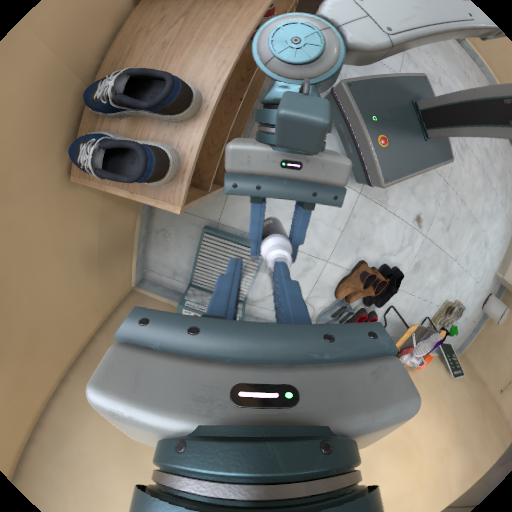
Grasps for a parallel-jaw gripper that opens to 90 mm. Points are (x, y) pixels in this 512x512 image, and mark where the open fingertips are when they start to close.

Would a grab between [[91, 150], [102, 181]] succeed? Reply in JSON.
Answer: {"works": false, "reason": "slips"}

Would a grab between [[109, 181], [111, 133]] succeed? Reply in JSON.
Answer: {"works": true}

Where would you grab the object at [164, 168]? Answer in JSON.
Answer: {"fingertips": [[117, 185], [127, 134]]}

